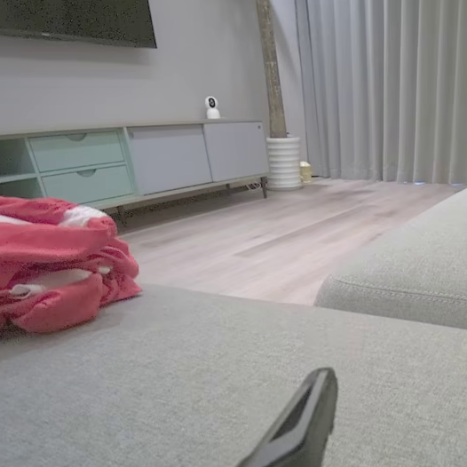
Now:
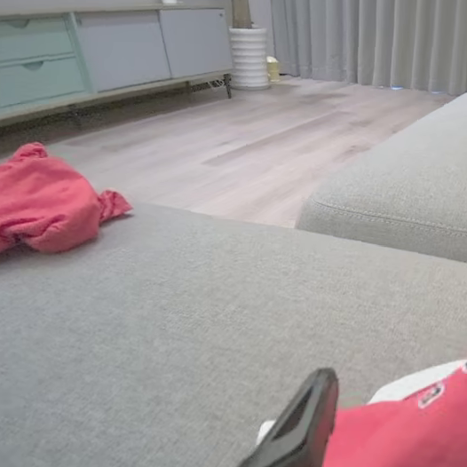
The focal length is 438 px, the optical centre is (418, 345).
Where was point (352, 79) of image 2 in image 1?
[378, 177]
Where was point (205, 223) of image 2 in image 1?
[212, 301]
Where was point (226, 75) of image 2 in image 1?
[263, 178]
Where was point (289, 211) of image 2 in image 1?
[312, 293]
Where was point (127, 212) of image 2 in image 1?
[136, 294]
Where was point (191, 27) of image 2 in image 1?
[232, 137]
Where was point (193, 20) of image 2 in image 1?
[233, 132]
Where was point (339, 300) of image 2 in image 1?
[347, 379]
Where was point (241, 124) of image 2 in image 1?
[273, 219]
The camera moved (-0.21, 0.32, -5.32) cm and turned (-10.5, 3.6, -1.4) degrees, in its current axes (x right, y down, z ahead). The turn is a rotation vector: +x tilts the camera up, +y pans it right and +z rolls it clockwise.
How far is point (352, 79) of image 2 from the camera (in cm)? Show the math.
In image 1: (378, 177)
Lens distortion: small
Without the rotation = (378, 177) rotated by (10.5, -3.6, 1.4) degrees = (350, 73)
Parallax in y = 73 − 79 = -6 px, too small to triangulate
Estimated depth ≈ 353.5 cm
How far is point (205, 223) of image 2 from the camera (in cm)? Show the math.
In image 1: (212, 301)
Lens distortion: small
Without the rotation = (212, 301) rotated by (10.5, -3.6, 1.4) degrees = (171, 209)
Parallax in x = 171 − 205 = -34 px
Pixels from centre = 171 − 418 = -247 px
Depth = (focal length × move right − pixels from centre × move ahead) ÷ parallax = (438 × (-0.21) − (-247) × (-5.32)) ÷ (-34) = (-91.98 − 1314.04) ÷ (-34) = -1406.02 ÷ (-34) = 41.4 cm
